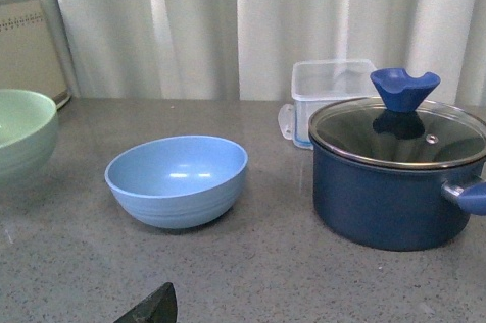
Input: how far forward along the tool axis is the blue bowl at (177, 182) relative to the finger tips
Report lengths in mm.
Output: 324 millimeters in the pointing direction.
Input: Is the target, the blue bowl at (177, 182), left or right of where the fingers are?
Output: Left, judging by the image.
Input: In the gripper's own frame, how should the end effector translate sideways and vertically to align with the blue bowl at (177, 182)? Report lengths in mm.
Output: Shift 147 millimeters to the left and 135 millimeters down.
